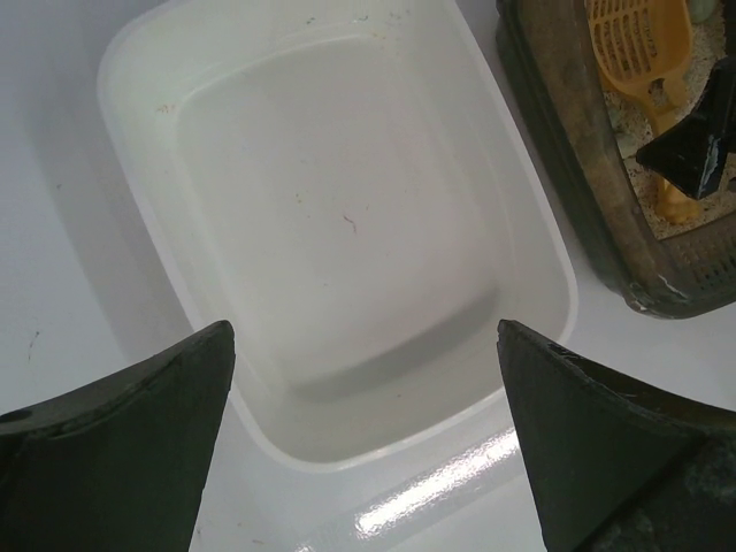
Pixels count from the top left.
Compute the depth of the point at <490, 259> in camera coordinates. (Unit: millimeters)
approximately 418mm
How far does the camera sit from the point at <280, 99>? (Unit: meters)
approximately 0.396m
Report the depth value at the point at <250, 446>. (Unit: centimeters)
approximately 37.9cm
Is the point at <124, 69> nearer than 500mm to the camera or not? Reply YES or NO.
YES
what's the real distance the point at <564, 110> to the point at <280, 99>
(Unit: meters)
approximately 0.242m
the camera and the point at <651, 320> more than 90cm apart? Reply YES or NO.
NO
